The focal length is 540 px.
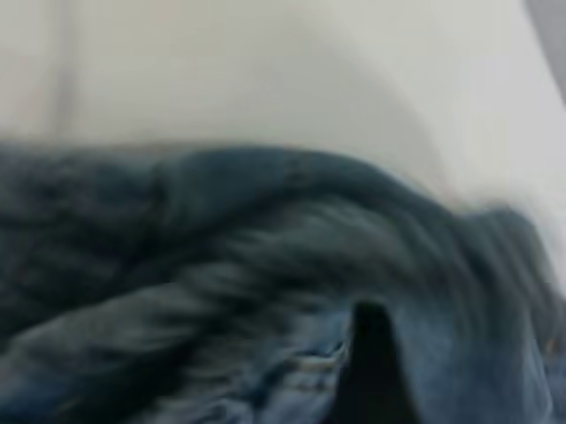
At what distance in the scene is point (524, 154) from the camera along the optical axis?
0.814 ft

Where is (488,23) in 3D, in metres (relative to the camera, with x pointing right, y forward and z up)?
(0.080, 0.219, 0.078)

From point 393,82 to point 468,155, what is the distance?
0.054 metres

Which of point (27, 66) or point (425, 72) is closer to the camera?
point (27, 66)

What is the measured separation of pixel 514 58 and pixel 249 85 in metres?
0.148

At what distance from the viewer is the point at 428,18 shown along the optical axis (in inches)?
7.51

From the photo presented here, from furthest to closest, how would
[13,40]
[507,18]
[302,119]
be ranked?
[507,18], [302,119], [13,40]

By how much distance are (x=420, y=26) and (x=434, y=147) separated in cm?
4.3

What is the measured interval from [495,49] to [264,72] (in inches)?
4.97

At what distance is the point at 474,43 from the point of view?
21.3 centimetres

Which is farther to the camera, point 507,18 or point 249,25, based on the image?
point 507,18

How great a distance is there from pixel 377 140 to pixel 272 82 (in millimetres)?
47

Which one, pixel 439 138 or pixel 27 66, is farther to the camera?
pixel 439 138

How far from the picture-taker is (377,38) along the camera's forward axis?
0.565 feet

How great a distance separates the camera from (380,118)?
177 millimetres

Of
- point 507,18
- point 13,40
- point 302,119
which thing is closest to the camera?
point 13,40

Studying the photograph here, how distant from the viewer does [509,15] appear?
0.230 m

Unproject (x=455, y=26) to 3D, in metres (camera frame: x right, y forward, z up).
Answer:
(0.062, 0.203, 0.071)

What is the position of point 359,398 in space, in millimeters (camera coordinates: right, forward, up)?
(11, 87, -29)

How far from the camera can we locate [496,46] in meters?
0.225

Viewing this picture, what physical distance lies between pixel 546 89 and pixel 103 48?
21.8 cm

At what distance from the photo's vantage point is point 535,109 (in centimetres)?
25.3

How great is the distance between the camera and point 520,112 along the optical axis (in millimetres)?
243
